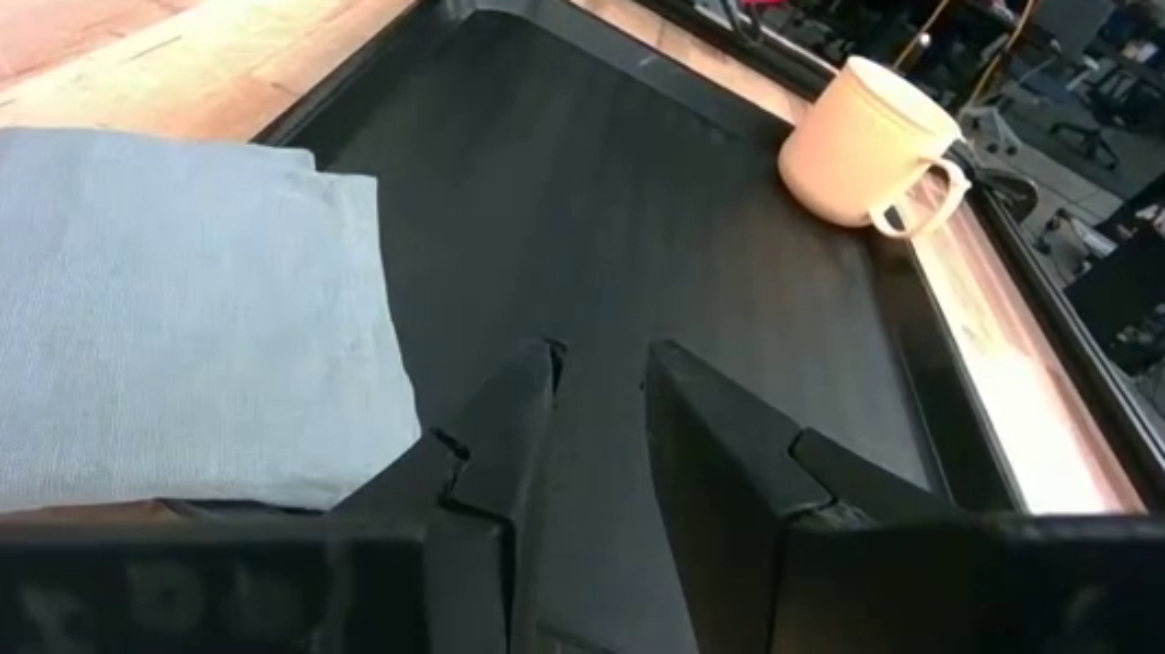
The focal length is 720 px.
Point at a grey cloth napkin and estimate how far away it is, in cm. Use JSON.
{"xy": [123, 346], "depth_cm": 18.2}
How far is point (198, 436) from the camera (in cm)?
17.6
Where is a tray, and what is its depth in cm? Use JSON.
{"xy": [596, 226], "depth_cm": 35.2}
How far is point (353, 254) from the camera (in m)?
0.25
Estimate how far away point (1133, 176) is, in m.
3.70
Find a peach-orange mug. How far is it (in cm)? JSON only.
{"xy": [872, 136], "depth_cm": 43.9}
